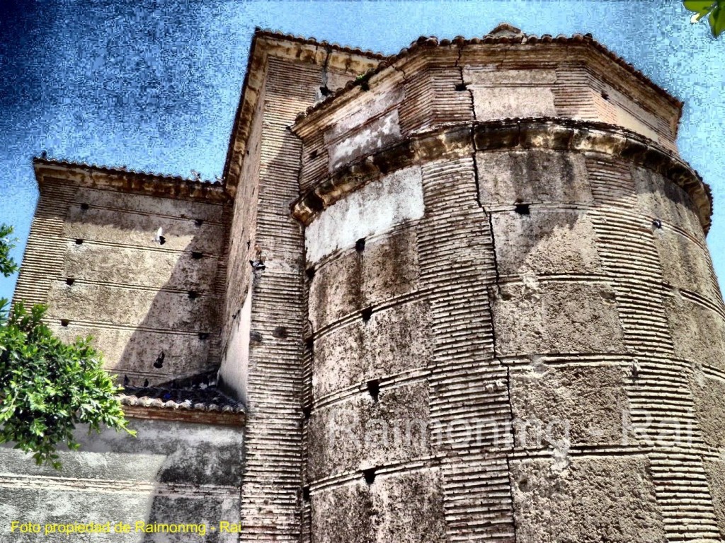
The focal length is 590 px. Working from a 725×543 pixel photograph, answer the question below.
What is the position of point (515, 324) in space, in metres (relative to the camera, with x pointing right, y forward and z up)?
(1.67, 6.47, -0.59)

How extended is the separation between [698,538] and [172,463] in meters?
5.89

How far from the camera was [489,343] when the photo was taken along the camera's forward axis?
21.0 ft

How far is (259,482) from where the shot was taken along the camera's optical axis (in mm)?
7445

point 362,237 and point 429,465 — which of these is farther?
point 362,237

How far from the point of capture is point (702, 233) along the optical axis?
840 centimetres

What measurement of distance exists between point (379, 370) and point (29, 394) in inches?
148

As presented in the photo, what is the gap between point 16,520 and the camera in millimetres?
6676

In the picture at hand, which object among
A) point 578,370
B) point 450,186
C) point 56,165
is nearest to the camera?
point 578,370

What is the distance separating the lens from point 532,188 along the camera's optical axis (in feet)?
23.7

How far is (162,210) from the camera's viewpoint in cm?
1268

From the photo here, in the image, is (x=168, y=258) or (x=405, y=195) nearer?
(x=405, y=195)

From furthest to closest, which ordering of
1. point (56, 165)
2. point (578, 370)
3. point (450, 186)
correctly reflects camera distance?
1. point (56, 165)
2. point (450, 186)
3. point (578, 370)

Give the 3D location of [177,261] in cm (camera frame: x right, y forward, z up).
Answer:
(-386, 1227, 21)

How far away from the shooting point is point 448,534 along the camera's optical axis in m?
5.86

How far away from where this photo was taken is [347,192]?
848 centimetres

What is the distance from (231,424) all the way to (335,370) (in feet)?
5.12

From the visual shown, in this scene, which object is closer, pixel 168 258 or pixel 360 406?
pixel 360 406

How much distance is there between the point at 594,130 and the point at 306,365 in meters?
4.87

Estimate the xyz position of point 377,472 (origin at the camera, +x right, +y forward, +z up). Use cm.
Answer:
(17, 663, -227)

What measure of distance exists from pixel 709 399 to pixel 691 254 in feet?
6.63

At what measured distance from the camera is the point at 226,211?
13.0 m

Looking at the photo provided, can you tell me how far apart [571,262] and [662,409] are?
5.95 ft
